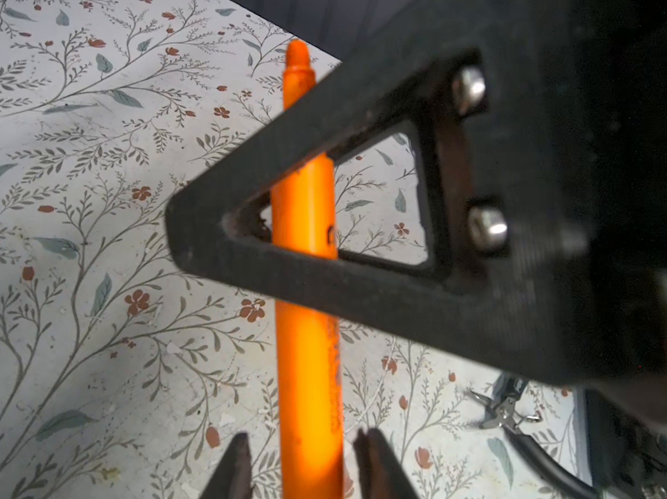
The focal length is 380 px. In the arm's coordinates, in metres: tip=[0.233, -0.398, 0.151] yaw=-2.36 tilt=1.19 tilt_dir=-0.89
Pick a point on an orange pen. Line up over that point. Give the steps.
Orange pen: at (302, 196)
Where the gripper would land: (302, 453)
Error right in the image ≈ -0.011 m
Error up in the image ≈ 0.035 m
Image right, in the arm's axes = (cos(yaw), sin(yaw)) = (cos(-2.36), sin(-2.36)) = (-0.710, -0.704)
Image up, in the arm's axes = (-sin(yaw), cos(yaw)) = (0.704, -0.710)
Move = error right × image right + error up × image up = -0.011 × (-0.710, -0.704) + 0.035 × (0.704, -0.710) = (0.032, -0.017) m
Target = tip + move = (0.233, -0.398) + (0.032, -0.017) = (0.265, -0.415) m
Length of the move = √(0.032² + (-0.017)²) = 0.036 m
Already lined up (within 0.02 m)? 0.036 ≥ 0.02, so no
